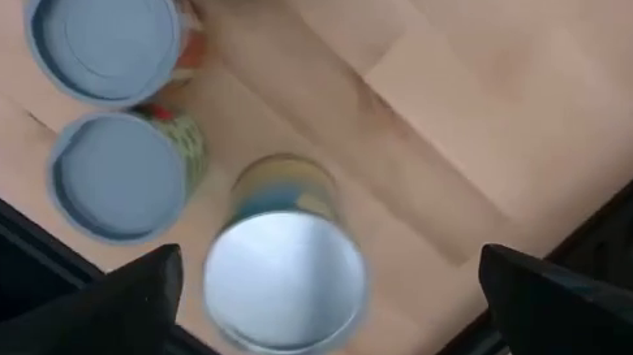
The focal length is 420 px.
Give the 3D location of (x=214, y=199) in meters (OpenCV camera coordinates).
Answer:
(-0.061, 0.013, 0.250)

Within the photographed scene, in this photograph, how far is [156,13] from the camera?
0.171 meters

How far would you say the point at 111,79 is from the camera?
0.587 ft

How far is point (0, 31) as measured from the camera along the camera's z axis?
0.220m

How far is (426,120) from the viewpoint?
9.63 inches

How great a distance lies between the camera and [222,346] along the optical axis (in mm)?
276

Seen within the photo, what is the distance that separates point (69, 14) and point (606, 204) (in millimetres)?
305

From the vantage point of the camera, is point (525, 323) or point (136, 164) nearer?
point (525, 323)

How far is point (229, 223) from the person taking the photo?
164 millimetres

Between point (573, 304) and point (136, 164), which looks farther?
point (136, 164)

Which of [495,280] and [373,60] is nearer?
[495,280]

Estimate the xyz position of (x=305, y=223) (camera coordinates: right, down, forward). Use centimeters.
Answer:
(-0.4, 1.7, 15.9)

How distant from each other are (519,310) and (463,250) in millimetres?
180

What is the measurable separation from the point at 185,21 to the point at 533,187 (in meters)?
0.215

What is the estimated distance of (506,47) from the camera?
23.6 cm

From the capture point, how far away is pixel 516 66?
0.239m

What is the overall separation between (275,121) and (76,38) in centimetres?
10.6
